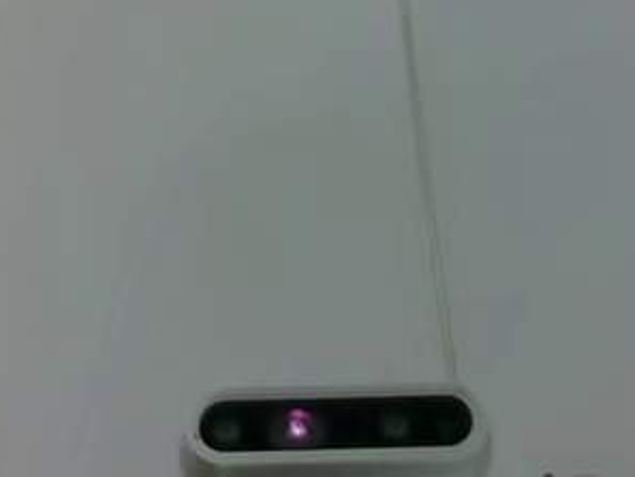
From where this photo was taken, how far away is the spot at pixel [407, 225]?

About 83.0 cm.

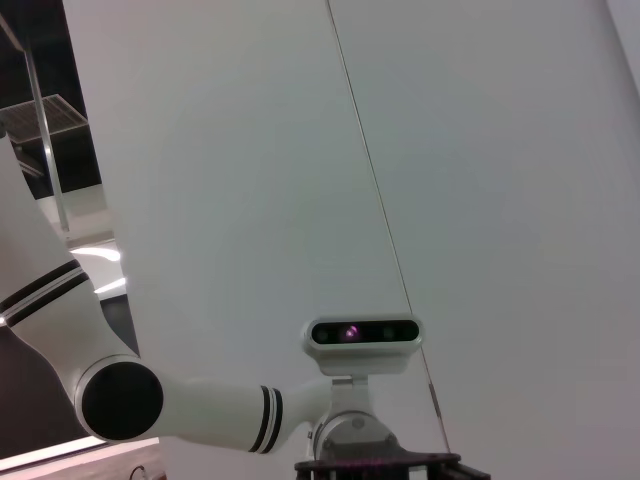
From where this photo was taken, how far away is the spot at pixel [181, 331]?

About 88.4 cm.

